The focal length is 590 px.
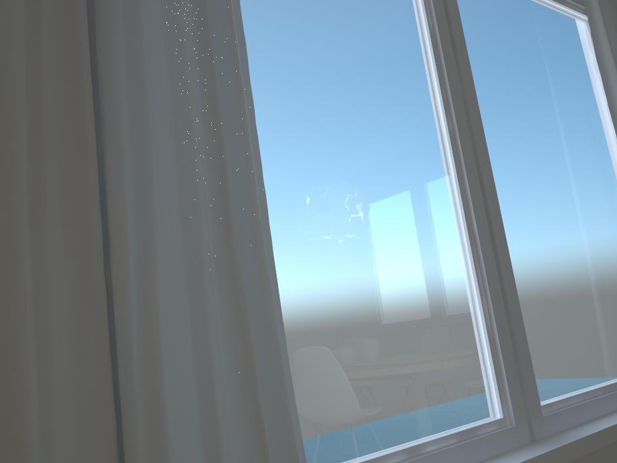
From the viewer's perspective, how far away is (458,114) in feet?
6.80

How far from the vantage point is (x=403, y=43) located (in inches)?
79.8

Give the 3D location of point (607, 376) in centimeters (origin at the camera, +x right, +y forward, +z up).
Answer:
(116, 232, -56)

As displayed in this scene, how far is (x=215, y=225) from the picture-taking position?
47.8 inches

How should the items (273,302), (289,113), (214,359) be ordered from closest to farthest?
1. (214,359)
2. (273,302)
3. (289,113)

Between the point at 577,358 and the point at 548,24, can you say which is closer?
the point at 577,358

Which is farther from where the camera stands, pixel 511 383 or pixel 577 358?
pixel 577 358

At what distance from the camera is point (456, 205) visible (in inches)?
78.8

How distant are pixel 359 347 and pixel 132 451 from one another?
75 centimetres

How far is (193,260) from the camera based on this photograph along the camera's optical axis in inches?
45.7

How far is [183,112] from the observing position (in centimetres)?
122

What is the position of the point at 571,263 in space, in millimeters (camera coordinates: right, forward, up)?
(1047, 2357, -125)

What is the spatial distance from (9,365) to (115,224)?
285 millimetres

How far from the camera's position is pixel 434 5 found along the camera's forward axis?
2138 mm

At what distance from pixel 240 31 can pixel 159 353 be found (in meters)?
0.83

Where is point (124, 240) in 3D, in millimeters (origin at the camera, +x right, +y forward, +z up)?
(-331, 1072, -16)

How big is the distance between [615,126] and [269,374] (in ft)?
7.12

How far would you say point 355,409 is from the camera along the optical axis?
5.13ft

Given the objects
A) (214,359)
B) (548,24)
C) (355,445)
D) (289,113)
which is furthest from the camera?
(548,24)

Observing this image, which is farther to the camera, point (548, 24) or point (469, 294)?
point (548, 24)

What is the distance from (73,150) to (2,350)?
1.21 feet

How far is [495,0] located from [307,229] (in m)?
1.55

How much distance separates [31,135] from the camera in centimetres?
106
